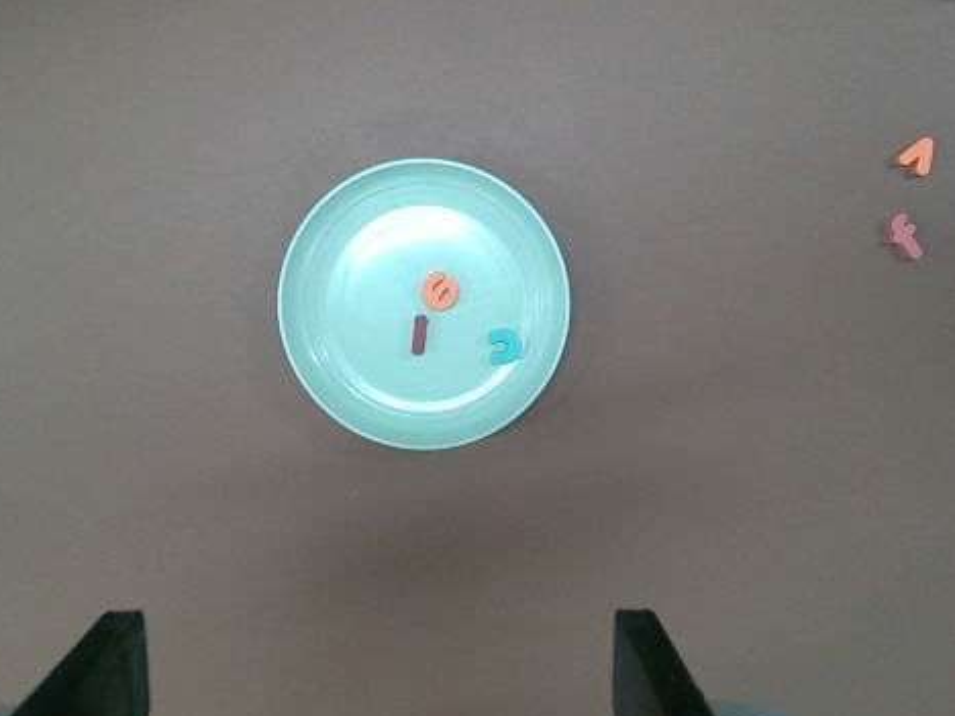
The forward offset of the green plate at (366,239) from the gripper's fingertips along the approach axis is 39.4 cm.
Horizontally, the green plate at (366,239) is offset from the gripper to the left.
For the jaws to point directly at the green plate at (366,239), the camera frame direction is up.
